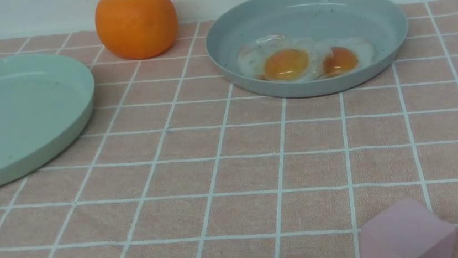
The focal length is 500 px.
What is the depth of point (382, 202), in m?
0.33
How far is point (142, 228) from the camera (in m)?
0.33
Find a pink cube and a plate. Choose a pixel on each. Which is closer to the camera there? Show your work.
Pink cube: pixel (406, 236), depth ≈ 25.5 cm
Plate: pixel (320, 13), depth ≈ 52.8 cm
Comparison: 25.5 < 52.8
Closer: pink cube
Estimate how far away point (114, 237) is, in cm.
32.6
